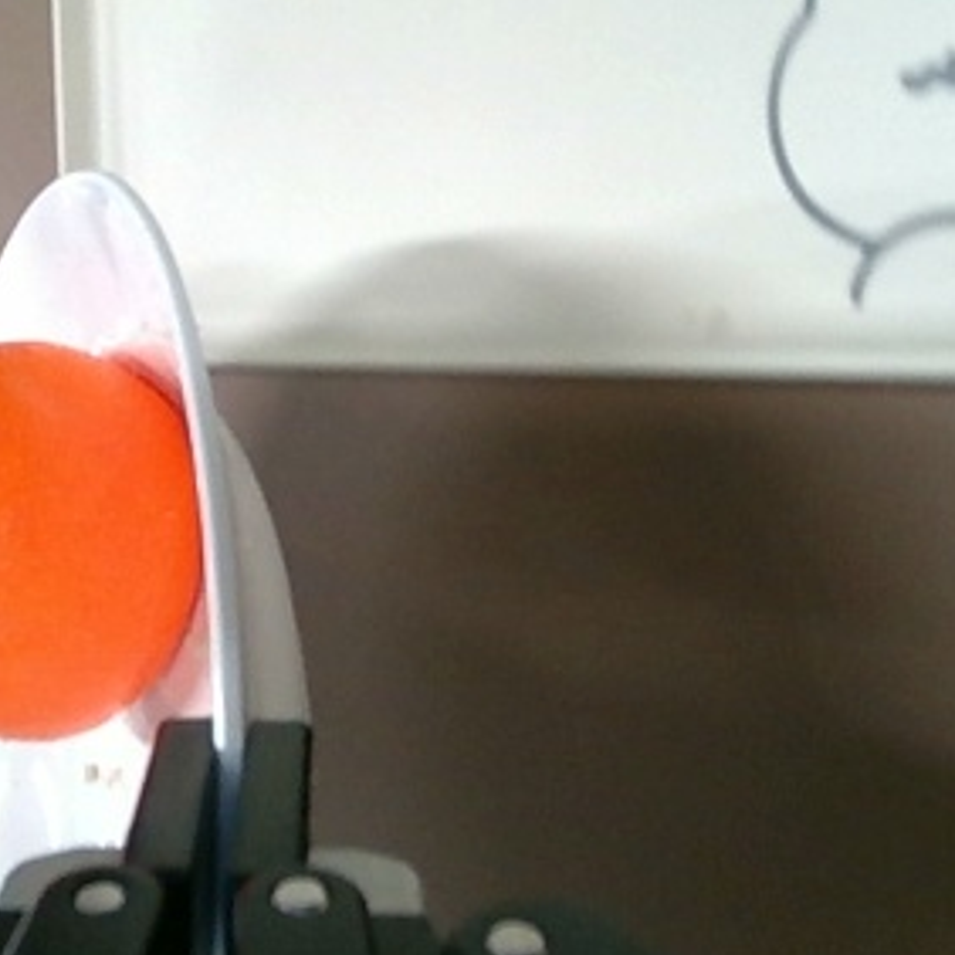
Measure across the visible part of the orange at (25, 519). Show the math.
Physical span: about 6.4 cm
Endpoints: (25, 343), (25, 736)
Span in pixels = 736 - 343 = 393 px
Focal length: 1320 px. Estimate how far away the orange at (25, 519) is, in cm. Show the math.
Depth = focal length * physical span / span in pixels = 1320 * 6.4 / 393 = 21.5 cm
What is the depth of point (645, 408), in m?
0.240
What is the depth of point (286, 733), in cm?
15.4
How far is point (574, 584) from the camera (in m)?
0.255
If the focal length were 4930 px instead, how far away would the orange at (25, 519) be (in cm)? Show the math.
Depth = focal length * physical span / span in pixels = 4930 * 6.4 / 393 = 80.3 cm
